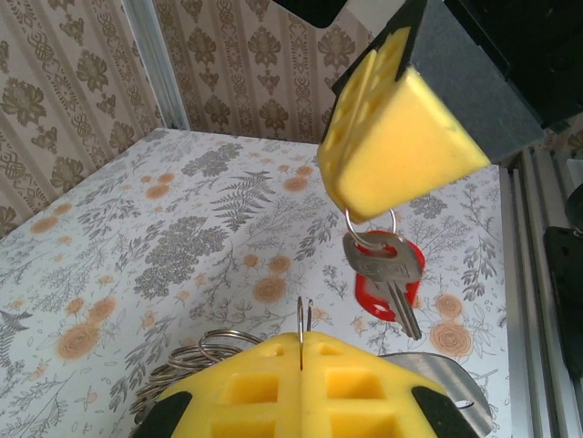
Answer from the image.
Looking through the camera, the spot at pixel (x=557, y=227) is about 44.4 cm away.
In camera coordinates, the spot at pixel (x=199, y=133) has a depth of 76.7 cm.
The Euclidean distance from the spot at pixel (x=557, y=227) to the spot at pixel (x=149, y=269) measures 52.7 cm.
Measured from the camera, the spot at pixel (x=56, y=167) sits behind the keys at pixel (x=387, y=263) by 50.8 cm.
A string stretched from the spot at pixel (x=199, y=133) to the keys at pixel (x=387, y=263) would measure 72.5 cm.
